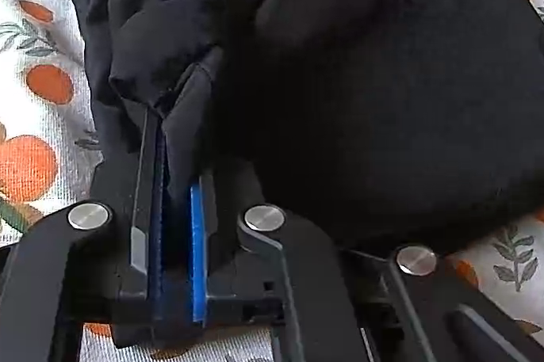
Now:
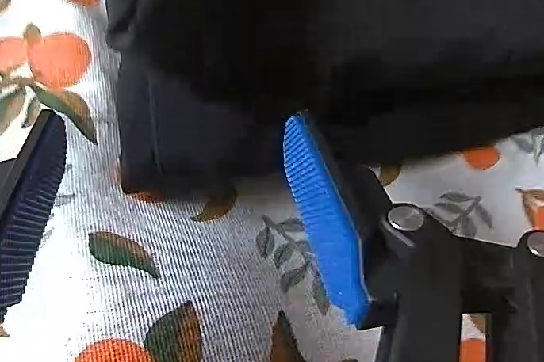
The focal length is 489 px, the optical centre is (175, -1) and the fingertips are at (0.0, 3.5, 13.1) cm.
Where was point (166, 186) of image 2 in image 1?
[126, 323]
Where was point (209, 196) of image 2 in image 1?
[171, 331]
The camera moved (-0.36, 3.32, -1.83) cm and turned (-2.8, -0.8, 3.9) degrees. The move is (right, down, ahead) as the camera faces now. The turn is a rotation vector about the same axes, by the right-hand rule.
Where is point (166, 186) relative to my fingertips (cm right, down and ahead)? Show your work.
Match in image 1: (126, 323)
Lens distortion: too large to triangulate
Depth ≈ 14.4 cm
Right of the camera ≈ -0.3 cm
Down from the camera ≈ 5.8 cm
Offset = (right, down, depth) - fingertips = (-0.3, 5.8, 14.4) - (0.0, 3.5, 13.1) = (-0.3, 2.3, 1.3) cm
Would closing now pinch that exact spot? no
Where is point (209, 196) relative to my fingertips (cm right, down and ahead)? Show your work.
Match in image 1: (171, 331)
Lens distortion: too large to triangulate
Depth ≈ 14.7 cm
Right of the camera ≈ 1.1 cm
Down from the camera ≈ 6.3 cm
Offset = (right, down, depth) - fingertips = (1.1, 6.3, 14.7) - (0.0, 3.5, 13.1) = (1.1, 2.8, 1.6) cm
Would closing now pinch that exact spot? no
